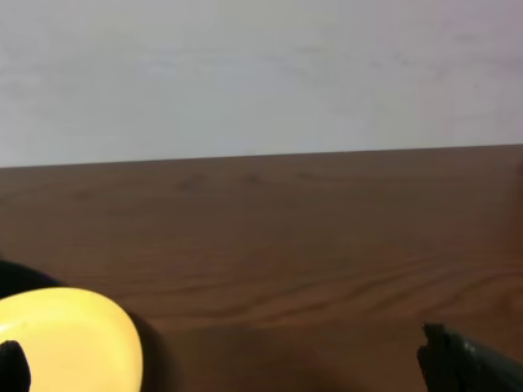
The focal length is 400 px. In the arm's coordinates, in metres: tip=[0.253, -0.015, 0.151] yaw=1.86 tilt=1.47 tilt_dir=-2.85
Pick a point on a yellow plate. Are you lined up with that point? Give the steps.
Yellow plate: pixel (57, 359)
Spot straight below the gripper: below the image
Gap right in the image ≈ -0.110 m
Gap up in the image ≈ 0.121 m
Image right, in the arm's axes = (cos(yaw), sin(yaw)) = (cos(1.86), sin(1.86)) = (-0.285, 0.958)
Image up, in the arm's axes = (-sin(yaw), cos(yaw)) = (-0.958, -0.285)
Move = gap right · image right + gap up · image up = -0.110 · (-0.285, 0.958) + 0.121 · (-0.958, -0.285) = (-0.085, -0.140) m
New position = tip + move = (0.253, -0.015) + (-0.085, -0.140) = (0.168, -0.155) m
Length of the move = √((-0.085)² + (-0.140)²) = 0.164 m
Lined up (within 0.02 m)? 0.164 ≥ 0.02, so no
